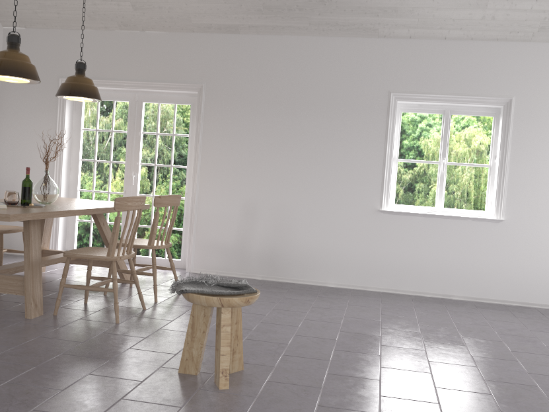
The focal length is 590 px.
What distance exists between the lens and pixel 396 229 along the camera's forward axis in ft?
20.0

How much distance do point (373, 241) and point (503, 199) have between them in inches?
53.8

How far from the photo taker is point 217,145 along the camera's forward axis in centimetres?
643

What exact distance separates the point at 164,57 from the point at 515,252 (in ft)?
14.0

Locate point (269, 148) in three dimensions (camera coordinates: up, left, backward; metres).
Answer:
(0.62, 0.06, -6.32)

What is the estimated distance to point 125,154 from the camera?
22.5 feet

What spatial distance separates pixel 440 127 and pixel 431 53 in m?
0.77

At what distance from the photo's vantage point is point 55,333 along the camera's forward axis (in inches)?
150

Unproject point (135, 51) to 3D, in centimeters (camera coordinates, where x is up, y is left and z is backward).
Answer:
(173, 156, -657)

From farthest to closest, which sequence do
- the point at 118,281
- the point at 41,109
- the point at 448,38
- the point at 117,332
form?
the point at 41,109
the point at 448,38
the point at 118,281
the point at 117,332

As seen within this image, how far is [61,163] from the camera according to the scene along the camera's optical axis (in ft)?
22.3

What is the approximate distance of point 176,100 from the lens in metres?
6.71

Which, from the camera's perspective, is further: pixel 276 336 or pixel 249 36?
pixel 249 36

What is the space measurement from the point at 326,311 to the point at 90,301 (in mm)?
1970

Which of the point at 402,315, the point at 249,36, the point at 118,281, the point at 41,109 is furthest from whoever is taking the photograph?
the point at 41,109

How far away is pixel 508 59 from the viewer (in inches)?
231

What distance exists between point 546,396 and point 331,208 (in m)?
3.27

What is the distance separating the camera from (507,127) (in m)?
5.88

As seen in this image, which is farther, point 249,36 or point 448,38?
point 249,36

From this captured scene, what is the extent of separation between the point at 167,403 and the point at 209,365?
0.61 metres

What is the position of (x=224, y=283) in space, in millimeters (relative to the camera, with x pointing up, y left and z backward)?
(-430, 276, -3263)

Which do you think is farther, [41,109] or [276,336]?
[41,109]

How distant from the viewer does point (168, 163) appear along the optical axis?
22.2ft
